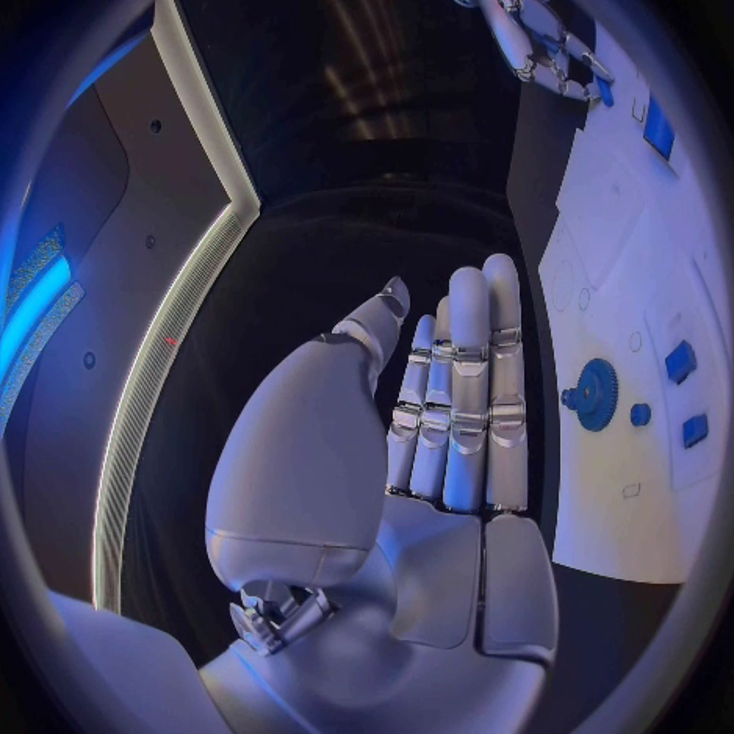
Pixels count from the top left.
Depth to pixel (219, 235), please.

Pixel (219, 235) sits about 1.557 meters away.

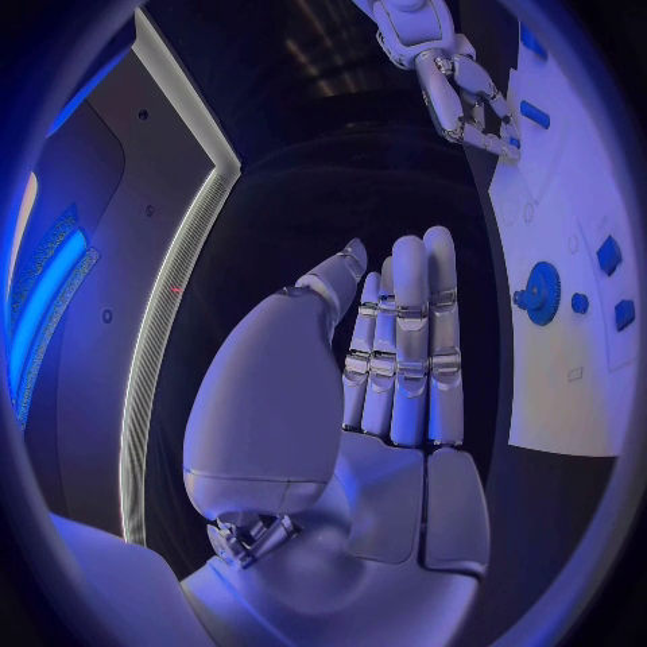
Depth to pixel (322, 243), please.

Pixel (322, 243) sits about 0.712 meters away.

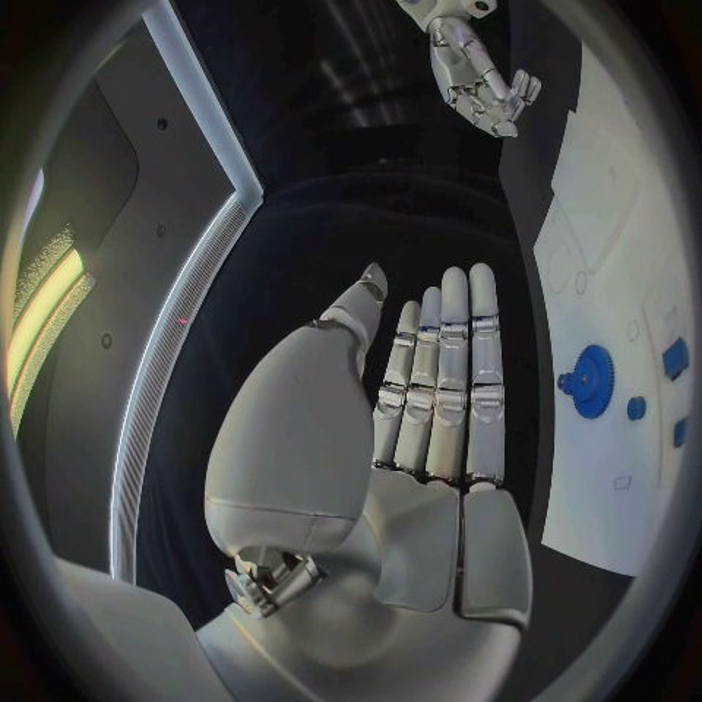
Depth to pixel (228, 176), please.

Pixel (228, 176) sits about 1.555 meters away.

